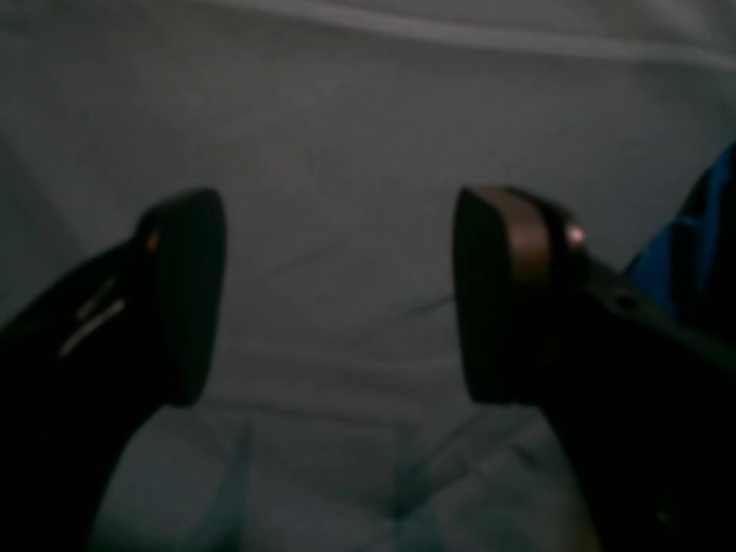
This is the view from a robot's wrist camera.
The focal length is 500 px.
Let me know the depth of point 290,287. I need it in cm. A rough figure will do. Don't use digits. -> Nineteen centimetres.
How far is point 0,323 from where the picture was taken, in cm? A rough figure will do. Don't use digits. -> Seventeen centimetres.
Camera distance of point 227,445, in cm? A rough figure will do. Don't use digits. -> Nineteen centimetres.
